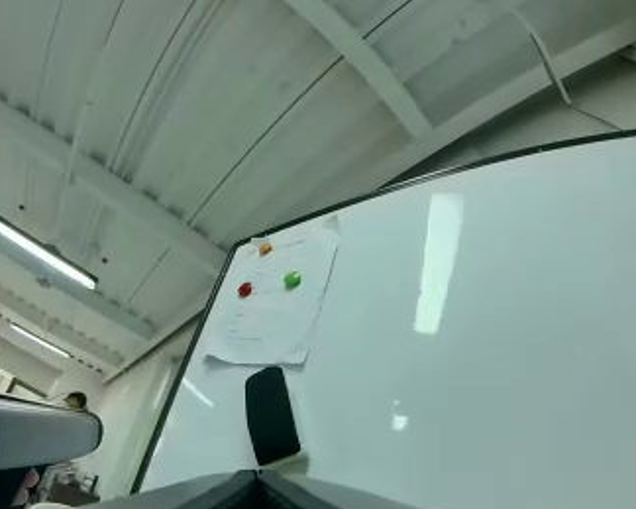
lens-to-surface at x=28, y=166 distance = 1.8 meters
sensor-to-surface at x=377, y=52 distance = 1.4 meters
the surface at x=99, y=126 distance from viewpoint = 1.7 meters
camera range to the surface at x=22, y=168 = 1.8 meters
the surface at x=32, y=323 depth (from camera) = 3.5 meters
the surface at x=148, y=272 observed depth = 2.7 meters
